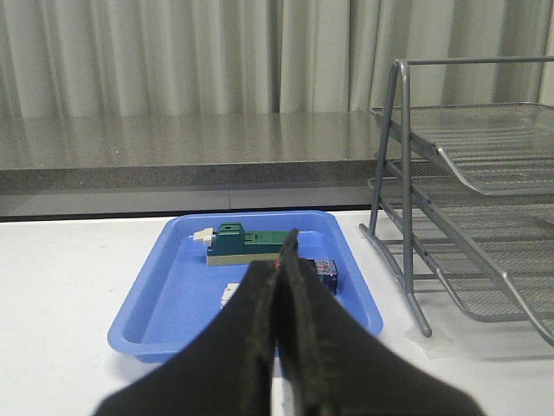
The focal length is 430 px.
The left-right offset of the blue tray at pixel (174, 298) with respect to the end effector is 11.2 centimetres to the left.
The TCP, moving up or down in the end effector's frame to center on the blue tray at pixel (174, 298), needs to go 21.2 centimetres down.
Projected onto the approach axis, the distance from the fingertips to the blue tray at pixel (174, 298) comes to 31.5 centimetres.
